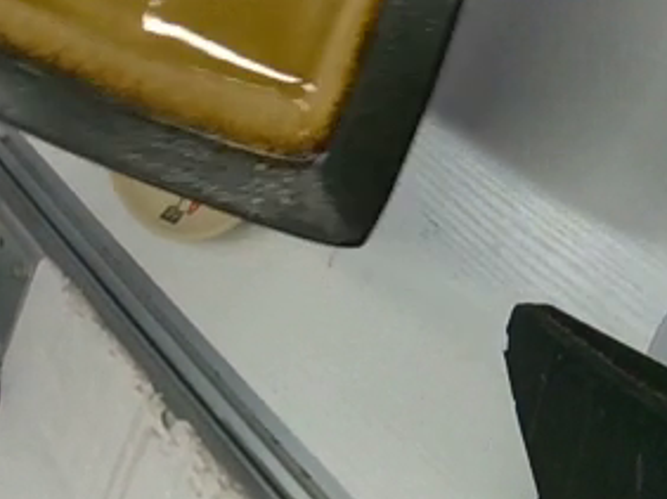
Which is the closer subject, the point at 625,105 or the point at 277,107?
the point at 277,107

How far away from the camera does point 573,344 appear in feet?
0.410

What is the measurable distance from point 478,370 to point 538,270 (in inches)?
1.72

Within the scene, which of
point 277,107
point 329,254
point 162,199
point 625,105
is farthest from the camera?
point 162,199

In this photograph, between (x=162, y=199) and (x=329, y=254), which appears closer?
(x=329, y=254)

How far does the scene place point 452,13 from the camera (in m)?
0.230

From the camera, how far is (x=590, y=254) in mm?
318

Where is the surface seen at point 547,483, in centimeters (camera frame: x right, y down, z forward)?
(3.0, 3.3, 13.7)

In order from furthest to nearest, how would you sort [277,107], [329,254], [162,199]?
[162,199]
[329,254]
[277,107]

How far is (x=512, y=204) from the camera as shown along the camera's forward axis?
33.7 centimetres

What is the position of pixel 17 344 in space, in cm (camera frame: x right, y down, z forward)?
(-19.3, 5.8, 55.6)

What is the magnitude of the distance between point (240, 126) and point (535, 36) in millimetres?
122

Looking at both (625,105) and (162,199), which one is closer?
(625,105)

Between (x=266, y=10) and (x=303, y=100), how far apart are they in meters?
0.029

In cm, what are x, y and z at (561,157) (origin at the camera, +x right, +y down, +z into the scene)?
(7.7, -3.2, 32.5)

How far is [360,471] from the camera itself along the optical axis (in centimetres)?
38.5

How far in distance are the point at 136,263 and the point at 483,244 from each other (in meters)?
0.212

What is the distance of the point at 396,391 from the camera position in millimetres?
373

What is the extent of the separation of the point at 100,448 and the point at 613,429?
0.422 meters

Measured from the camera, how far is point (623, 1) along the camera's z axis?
1.015 ft

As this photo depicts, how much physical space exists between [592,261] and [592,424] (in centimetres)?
20.8

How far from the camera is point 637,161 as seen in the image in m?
0.307

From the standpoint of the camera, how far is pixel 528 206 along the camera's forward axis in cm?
33.3
